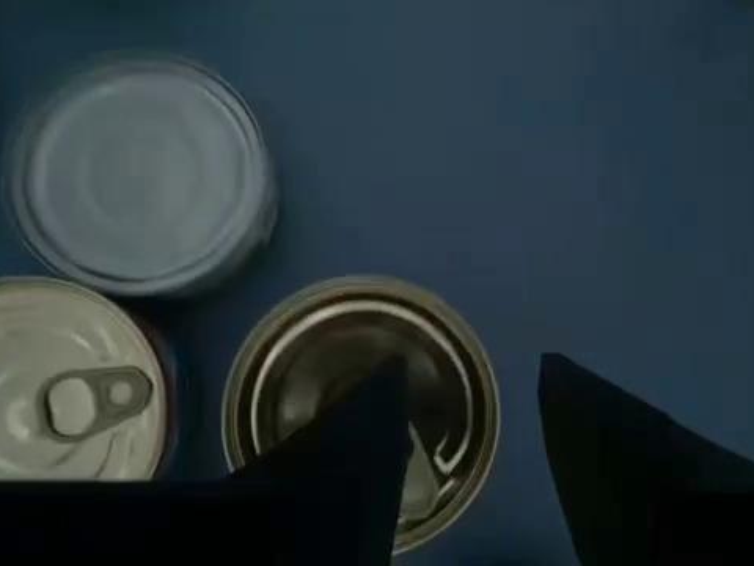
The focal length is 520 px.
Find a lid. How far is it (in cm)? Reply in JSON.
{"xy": [140, 175], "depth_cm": 17.3}
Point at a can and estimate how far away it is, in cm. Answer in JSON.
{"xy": [355, 319], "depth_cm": 16.1}
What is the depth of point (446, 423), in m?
0.156
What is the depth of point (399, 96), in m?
0.222
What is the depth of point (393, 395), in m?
0.083
